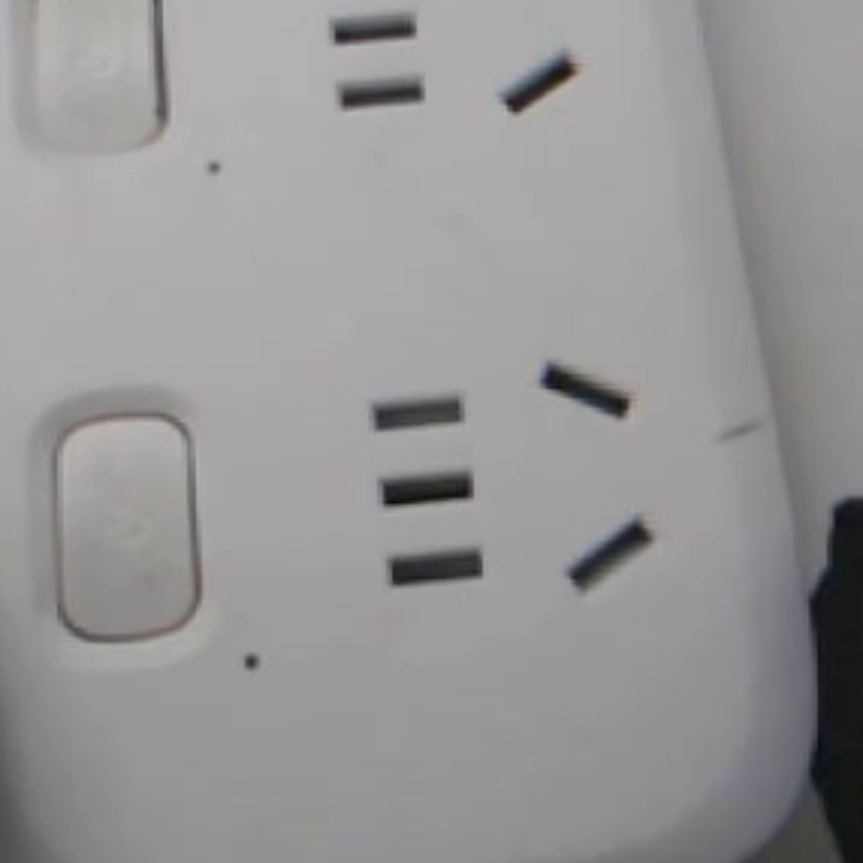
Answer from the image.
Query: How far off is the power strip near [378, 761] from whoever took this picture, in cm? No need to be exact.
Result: 11 centimetres
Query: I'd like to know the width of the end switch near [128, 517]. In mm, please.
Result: 11 millimetres
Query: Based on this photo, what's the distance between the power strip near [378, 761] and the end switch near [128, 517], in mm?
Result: 26 millimetres
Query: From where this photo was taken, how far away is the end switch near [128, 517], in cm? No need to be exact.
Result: 11 centimetres
